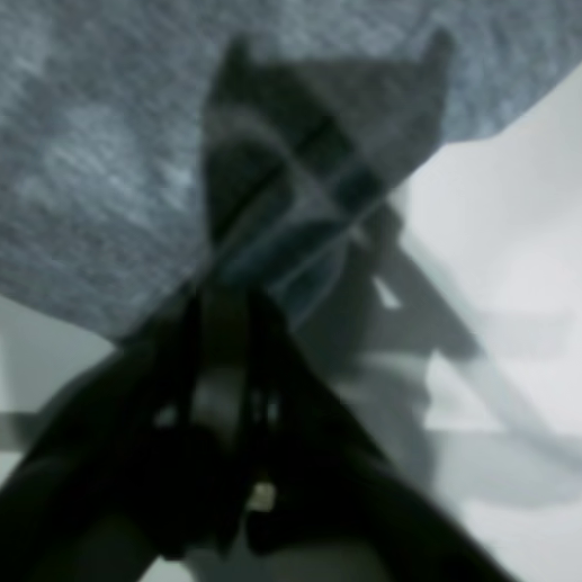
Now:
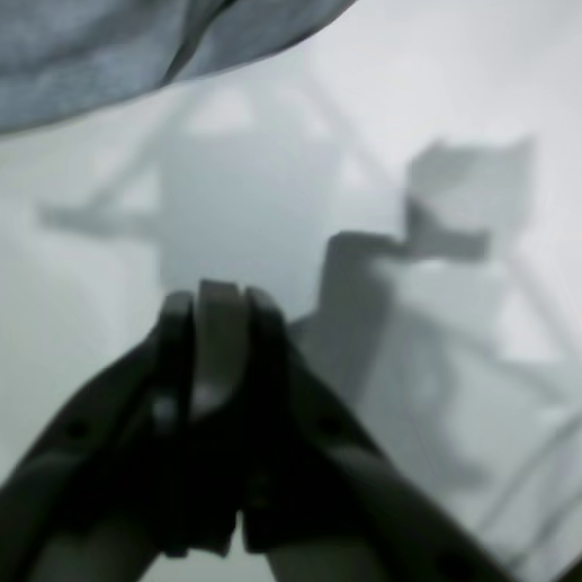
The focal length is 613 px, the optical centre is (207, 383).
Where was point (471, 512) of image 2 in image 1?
out of view
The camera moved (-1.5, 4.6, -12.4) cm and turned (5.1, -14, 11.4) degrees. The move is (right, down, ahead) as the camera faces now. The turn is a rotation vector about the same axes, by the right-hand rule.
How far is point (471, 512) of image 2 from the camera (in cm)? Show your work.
Same point in image 1: out of view, so can't triangulate
Depth by eye ≈ 31.6 cm
